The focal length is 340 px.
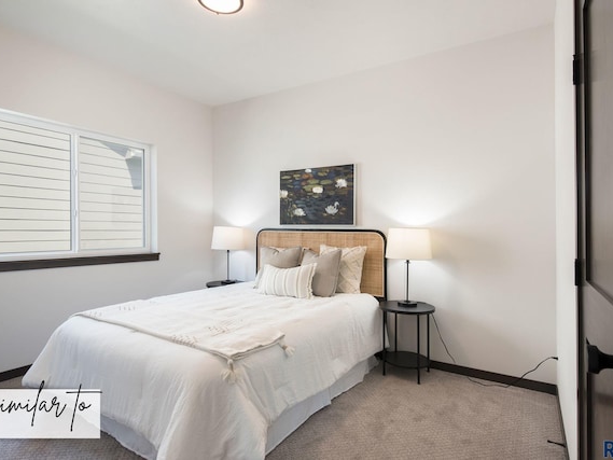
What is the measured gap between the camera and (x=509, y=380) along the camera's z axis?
8.98 feet

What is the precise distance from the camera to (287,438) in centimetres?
205

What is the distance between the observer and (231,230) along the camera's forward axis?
4.11 m

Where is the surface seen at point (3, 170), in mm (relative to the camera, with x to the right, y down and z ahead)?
(-2552, -500, 2948)

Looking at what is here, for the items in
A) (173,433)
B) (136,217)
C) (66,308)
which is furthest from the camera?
(136,217)

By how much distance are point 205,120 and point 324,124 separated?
70.8 inches

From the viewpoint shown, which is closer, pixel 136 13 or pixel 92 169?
pixel 136 13

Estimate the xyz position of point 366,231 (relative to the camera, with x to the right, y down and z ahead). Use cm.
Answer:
(60, 1, 337)

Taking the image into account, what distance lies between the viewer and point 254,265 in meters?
4.25

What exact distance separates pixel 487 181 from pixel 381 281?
1.28 m

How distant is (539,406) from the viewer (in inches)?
94.0

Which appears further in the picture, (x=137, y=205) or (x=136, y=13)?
(x=137, y=205)

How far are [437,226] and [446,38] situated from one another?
62.3 inches

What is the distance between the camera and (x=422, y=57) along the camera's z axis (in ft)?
10.2

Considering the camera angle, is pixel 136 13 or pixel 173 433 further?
pixel 136 13

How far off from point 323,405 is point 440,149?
91.2 inches

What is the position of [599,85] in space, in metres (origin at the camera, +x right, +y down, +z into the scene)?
(0.84, -0.41, 0.96)

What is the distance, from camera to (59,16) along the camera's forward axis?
2652 millimetres

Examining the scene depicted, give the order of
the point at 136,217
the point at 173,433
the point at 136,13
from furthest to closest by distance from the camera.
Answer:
the point at 136,217
the point at 136,13
the point at 173,433

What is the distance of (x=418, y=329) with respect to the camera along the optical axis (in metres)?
2.87

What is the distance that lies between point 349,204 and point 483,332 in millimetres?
1663

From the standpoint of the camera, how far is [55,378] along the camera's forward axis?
2135 millimetres

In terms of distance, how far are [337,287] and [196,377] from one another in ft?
6.06
